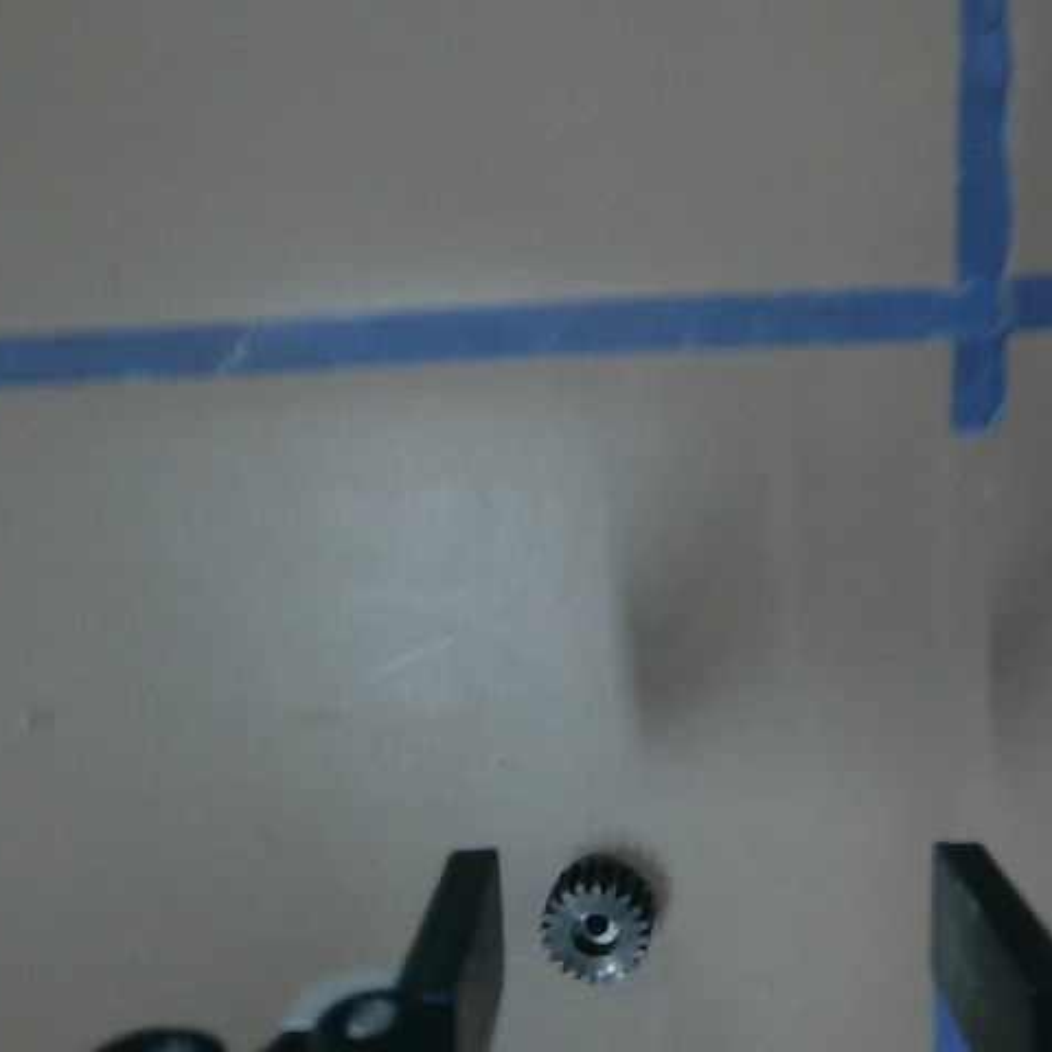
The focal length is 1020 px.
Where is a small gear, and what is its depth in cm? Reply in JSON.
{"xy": [597, 919], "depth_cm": 20.5}
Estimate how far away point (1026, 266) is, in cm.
18.3
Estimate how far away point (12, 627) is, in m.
0.212
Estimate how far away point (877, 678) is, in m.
0.197
